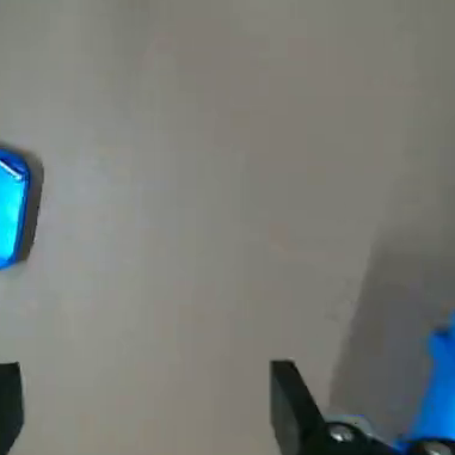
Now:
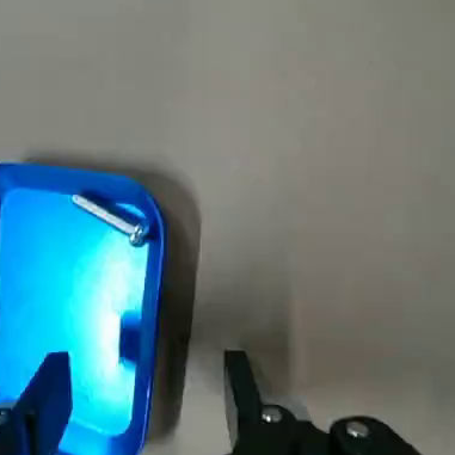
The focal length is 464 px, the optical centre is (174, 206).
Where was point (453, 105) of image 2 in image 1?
[134, 146]
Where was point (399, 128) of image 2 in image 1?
[119, 151]
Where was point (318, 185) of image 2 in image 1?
[93, 168]
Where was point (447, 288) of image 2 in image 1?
[128, 208]
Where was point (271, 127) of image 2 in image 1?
[79, 144]
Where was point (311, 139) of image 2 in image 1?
[92, 150]
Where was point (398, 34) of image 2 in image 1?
[121, 118]
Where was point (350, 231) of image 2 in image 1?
[102, 185]
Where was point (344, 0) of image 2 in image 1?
[106, 102]
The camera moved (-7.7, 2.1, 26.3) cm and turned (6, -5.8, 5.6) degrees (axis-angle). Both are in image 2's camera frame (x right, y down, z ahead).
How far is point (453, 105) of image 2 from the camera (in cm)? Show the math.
Same point in image 1: (134, 146)
Lens distortion: small
Without the rotation = (134, 146) rotated by (-6, 5.8, -5.6) degrees = (178, 197)
Disparity in x = 178 − 453 = -275 px
Pixels from centre = 178 − 174 = 4 px
Depth = (focal length × move right − pixels from centre × move ahead) / disparity = (464 × (-7.7) − 4 × 26.3) / (-275) = (-3572.8 − 105.2) / (-275) = -3678 / (-275) = 13.4 cm
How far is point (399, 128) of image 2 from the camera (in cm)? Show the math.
Same point in image 1: (119, 151)
Lens distortion: small
Without the rotation = (119, 151) rotated by (-6, 5.8, -5.6) degrees = (164, 203)
Disparity in x = 164 − 399 = -235 px
Pixels from centre = 164 − 174 = -10 px
Depth = (focal length × move right − pixels from centre × move ahead) / disparity = (464 × (-7.7) − (-10) × 26.3) / (-235) = (-3572.8 − (-263)) / (-235) = -3309.8 / (-235) = 14.1 cm
